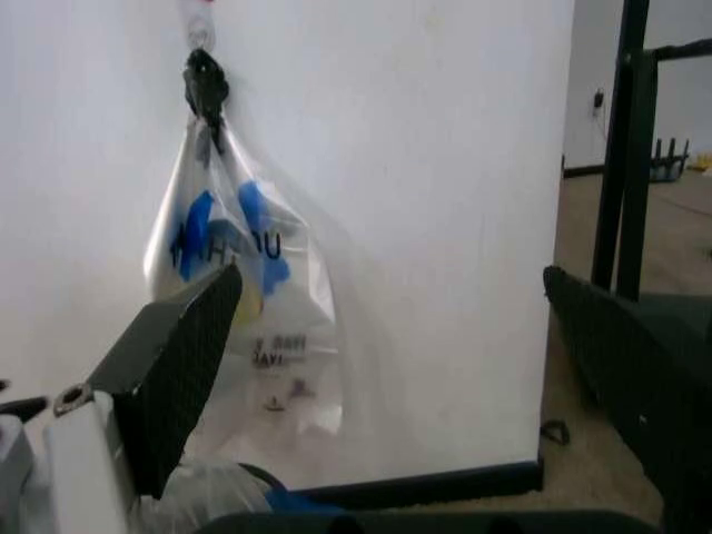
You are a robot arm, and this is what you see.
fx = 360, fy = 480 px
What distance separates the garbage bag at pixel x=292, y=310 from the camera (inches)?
20.6 inches

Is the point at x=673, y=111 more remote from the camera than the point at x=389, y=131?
Yes

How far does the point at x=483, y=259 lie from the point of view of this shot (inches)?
22.3 inches

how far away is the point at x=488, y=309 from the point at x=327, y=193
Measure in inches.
11.7 inches

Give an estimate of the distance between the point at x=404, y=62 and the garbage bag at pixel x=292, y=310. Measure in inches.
11.9 inches

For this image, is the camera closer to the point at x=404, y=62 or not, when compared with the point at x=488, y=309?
Yes

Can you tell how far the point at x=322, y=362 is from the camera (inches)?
21.3 inches

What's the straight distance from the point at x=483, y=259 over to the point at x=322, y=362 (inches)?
10.9 inches

